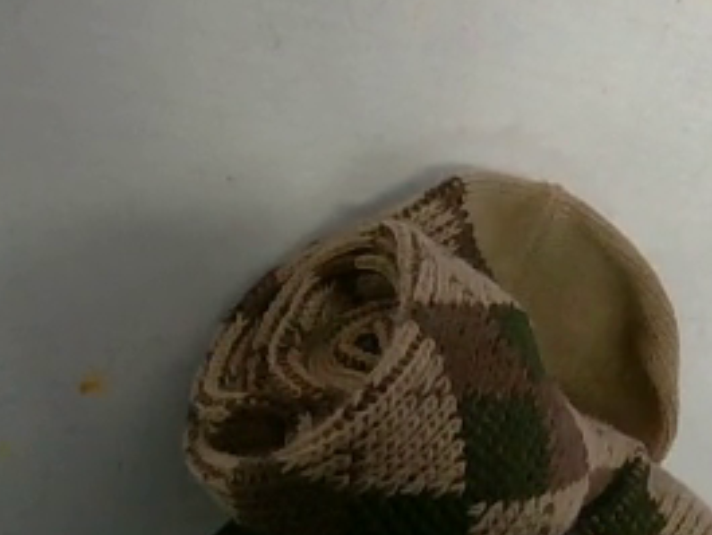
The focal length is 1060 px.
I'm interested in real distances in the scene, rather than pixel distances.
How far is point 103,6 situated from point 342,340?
4.8 cm

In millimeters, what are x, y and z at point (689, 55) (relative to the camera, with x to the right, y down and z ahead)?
(61, -39, 193)

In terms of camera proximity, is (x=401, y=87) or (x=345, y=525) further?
(x=401, y=87)

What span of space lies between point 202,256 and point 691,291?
0.367ft

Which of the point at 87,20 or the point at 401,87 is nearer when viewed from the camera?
the point at 87,20

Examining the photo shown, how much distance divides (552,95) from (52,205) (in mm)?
84

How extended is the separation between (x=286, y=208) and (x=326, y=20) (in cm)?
2.6

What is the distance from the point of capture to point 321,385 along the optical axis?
0.421ft

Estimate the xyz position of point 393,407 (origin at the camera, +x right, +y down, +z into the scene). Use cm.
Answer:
(0.4, 1.6, 11.6)

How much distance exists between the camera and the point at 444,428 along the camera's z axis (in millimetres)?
117

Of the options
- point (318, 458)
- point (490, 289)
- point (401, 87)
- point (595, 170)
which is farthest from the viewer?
point (595, 170)

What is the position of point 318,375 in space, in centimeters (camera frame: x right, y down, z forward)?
(-0.5, 1.3, 13.1)

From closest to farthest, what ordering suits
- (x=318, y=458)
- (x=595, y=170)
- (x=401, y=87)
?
(x=318, y=458)
(x=401, y=87)
(x=595, y=170)

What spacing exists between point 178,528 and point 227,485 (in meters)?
0.038

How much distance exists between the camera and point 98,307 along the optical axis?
14.1cm

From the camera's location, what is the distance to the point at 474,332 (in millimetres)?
126

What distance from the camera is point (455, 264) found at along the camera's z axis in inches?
5.37

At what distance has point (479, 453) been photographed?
0.385 feet

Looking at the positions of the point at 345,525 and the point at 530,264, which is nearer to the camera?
the point at 345,525

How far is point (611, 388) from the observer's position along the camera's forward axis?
0.170 m

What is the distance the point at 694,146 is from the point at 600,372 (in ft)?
0.187

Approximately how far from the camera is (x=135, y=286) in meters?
0.143

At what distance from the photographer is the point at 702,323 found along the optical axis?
0.220 metres
